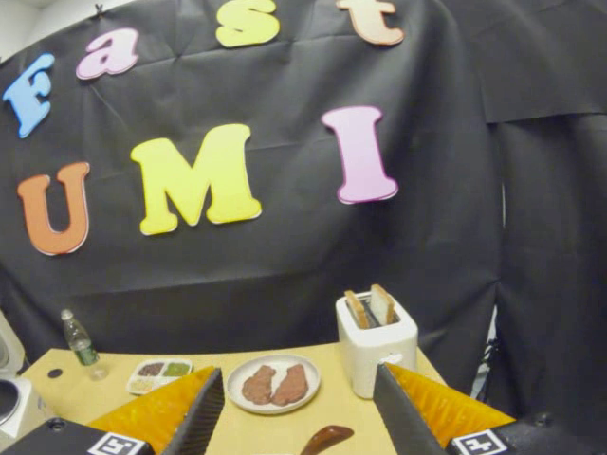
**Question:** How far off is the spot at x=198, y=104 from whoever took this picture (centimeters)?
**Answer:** 77.6 cm

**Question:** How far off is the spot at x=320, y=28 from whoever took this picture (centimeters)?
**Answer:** 77.0 cm

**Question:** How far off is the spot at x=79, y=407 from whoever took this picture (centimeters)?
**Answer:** 43.9 cm

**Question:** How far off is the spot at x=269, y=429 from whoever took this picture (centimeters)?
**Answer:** 42.5 cm

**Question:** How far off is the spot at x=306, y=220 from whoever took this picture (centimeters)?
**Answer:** 81.3 cm

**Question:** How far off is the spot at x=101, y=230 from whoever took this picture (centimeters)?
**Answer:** 76.3 cm

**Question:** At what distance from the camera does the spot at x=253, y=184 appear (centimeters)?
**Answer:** 80.8 cm

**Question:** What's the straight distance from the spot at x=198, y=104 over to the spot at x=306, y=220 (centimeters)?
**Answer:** 49.4 cm

